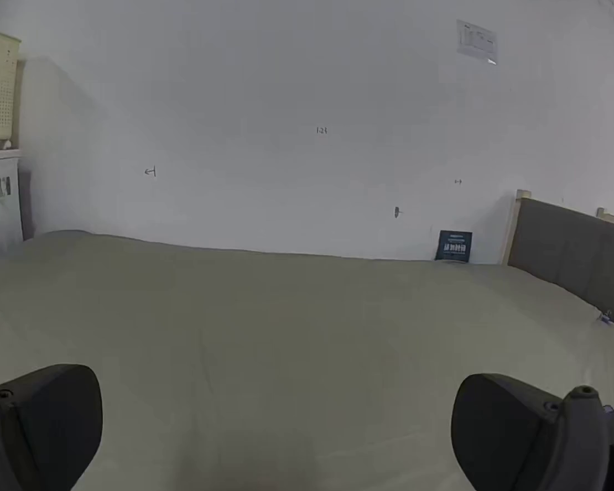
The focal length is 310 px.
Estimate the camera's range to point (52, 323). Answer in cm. 49
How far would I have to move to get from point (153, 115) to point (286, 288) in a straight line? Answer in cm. 80
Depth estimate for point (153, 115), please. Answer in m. 1.00
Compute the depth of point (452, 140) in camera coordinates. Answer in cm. 116
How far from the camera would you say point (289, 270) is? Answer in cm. 98
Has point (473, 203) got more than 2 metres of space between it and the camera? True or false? false
